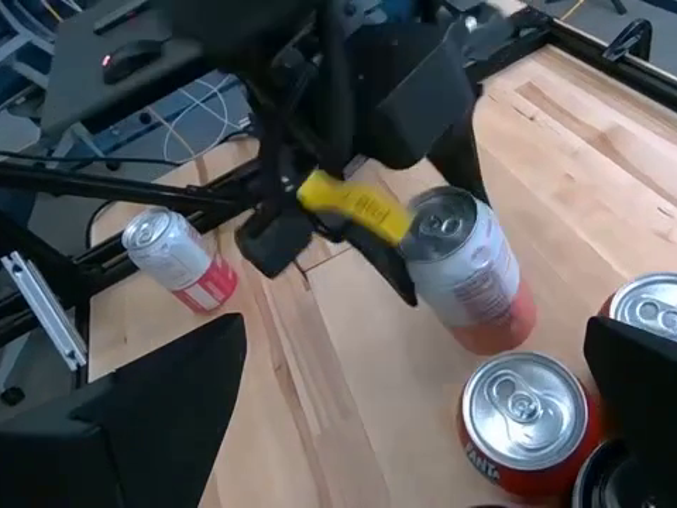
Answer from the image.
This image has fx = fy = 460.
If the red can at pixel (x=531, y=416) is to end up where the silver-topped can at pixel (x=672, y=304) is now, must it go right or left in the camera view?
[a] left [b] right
b
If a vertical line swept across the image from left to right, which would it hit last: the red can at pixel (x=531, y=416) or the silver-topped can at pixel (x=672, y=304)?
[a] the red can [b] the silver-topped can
b
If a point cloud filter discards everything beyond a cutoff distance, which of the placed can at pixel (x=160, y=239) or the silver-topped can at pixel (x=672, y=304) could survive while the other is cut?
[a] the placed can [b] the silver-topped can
b
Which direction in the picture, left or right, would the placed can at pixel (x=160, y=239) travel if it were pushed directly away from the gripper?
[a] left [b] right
a
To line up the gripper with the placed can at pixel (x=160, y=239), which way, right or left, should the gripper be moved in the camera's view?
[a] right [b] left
b
